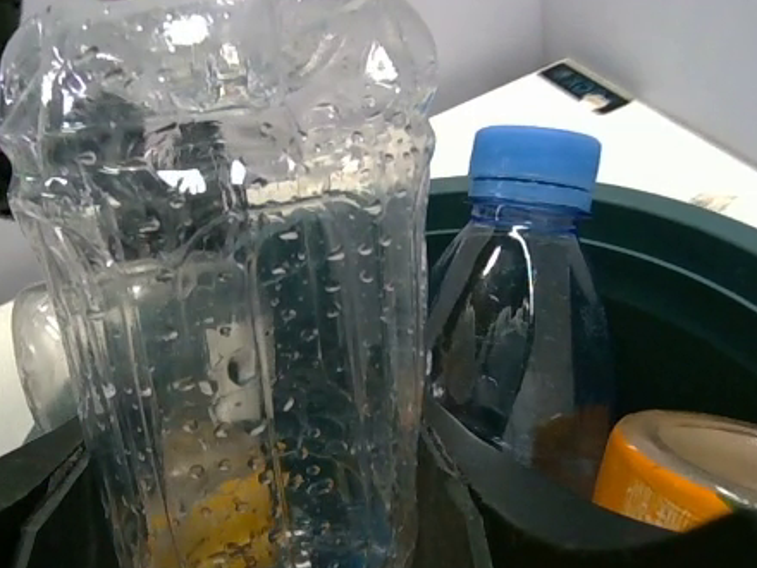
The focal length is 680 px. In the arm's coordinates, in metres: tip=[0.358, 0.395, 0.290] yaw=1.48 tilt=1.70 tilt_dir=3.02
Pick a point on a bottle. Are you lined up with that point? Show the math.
Bottle: pixel (518, 329)
Where the gripper would land if it went straight down: below the image
Gap right in the image ≈ 0.060 m
Gap up in the image ≈ 0.035 m
Image right, in the arm's axes = (cos(yaw), sin(yaw)) = (cos(1.48), sin(1.48)) = (0.091, 0.996)
Image up, in the arm's axes = (-sin(yaw), cos(yaw)) = (-0.996, 0.091)
Move = gap right · image right + gap up · image up = 0.060 · (0.091, 0.996) + 0.035 · (-0.996, 0.091) = (-0.029, 0.063) m
Goal = tip + move = (0.358, 0.395) + (-0.029, 0.063) = (0.329, 0.458) m
Distance to move = √((-0.029)² + 0.063²) = 0.069 m
Lined up (within 0.02 m)? 0.069 ≥ 0.02, so no
